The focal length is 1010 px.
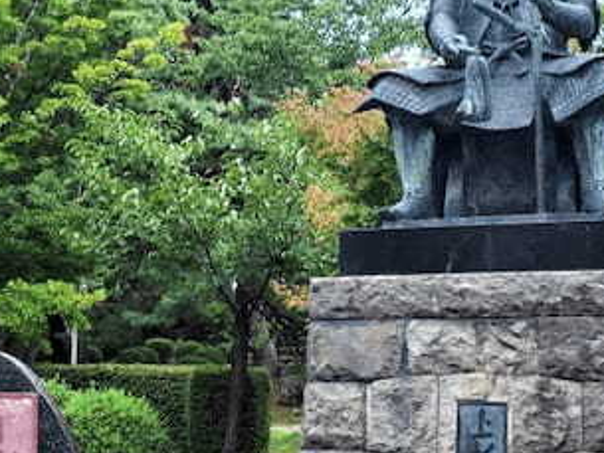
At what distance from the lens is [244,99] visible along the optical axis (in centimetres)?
1607

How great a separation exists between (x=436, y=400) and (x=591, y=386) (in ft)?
2.01

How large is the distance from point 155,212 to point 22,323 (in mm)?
1734

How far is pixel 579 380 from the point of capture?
412cm

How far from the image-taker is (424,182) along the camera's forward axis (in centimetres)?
481

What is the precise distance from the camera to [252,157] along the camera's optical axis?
11583mm

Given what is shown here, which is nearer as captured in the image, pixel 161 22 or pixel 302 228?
pixel 302 228

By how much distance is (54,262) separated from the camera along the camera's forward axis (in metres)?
10.6

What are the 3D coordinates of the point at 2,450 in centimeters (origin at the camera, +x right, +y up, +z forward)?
(-148, -111, 490)

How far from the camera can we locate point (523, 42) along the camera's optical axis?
4882 millimetres

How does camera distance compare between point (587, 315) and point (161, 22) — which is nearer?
point (587, 315)

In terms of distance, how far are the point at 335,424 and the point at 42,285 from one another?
19.4ft

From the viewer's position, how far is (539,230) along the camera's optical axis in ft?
14.4

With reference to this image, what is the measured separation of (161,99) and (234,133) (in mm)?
1637

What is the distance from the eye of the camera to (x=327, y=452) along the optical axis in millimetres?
4300

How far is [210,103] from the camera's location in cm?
1346

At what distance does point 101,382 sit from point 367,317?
902 cm

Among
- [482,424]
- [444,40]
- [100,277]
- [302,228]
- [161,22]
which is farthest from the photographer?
[161,22]

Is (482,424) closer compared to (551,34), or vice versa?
(482,424)

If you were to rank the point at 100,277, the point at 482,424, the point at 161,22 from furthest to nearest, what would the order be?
the point at 161,22, the point at 100,277, the point at 482,424

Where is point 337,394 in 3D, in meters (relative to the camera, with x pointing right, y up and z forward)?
(0.15, -0.73, 4.34)

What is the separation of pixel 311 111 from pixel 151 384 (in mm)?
4525

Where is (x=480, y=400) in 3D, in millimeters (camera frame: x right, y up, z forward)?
(727, -713, 4154)
